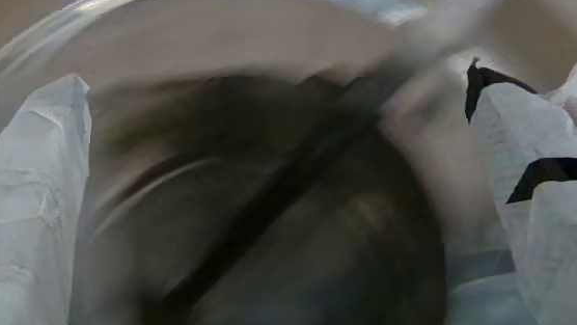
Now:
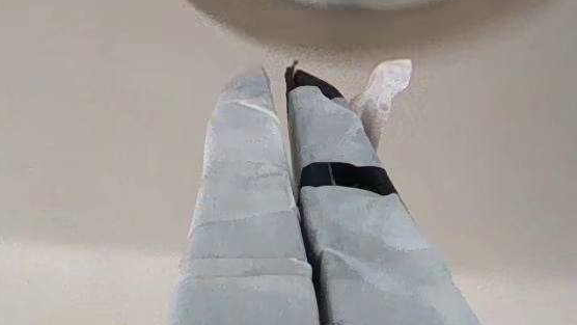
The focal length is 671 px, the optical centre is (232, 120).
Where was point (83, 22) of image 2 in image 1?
out of view
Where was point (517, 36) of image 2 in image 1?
out of view
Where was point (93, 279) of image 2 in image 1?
out of view
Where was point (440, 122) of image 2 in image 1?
out of view
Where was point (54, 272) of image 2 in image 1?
out of view
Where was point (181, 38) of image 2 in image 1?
out of view
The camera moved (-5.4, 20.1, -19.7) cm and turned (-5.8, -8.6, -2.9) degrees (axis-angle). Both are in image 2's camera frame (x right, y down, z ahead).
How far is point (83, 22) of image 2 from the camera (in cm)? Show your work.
Same point in image 1: out of view, so can't triangulate
Estimated depth ≈ 41.7 cm
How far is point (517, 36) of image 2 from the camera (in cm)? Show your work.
Same point in image 1: out of view, so can't triangulate
Estimated depth ≈ 37.5 cm
